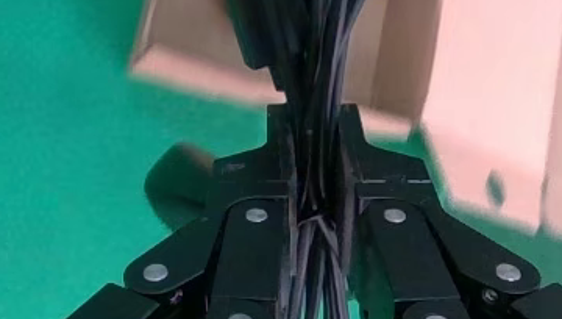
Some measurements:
### How far is the box located at column 505, row 8 from where the picture was taken?
[A] 952 mm [B] 513 mm
B

### How far is the spot at pixel column 130, row 107 from where the picture was taken?
[A] 411 mm [B] 225 mm
A

### How far is the spot at pixel column 391, row 318 from where the picture was taken?
[A] 199 mm [B] 96 mm [C] 46 mm [D] 22 mm
B

